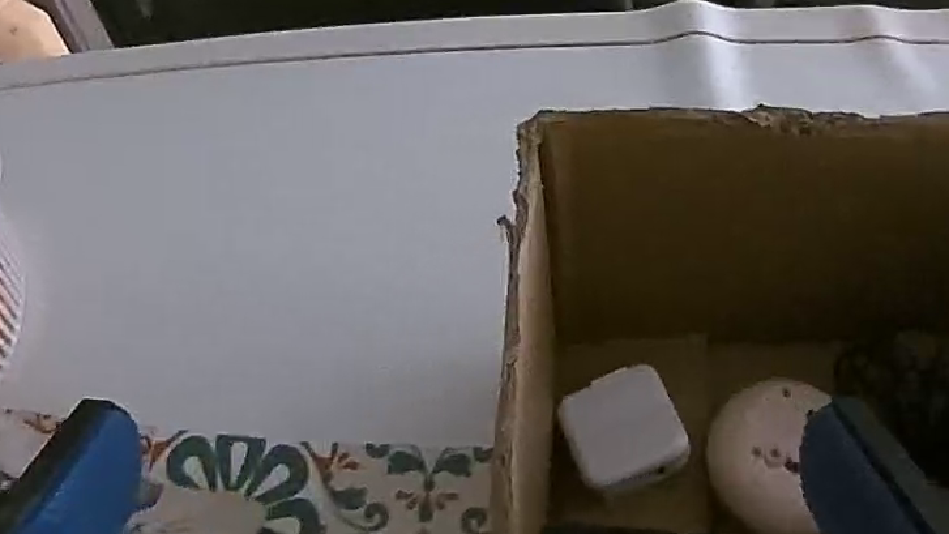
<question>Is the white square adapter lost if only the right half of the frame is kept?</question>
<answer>no</answer>
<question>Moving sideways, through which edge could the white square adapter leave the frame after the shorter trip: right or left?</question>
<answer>right</answer>
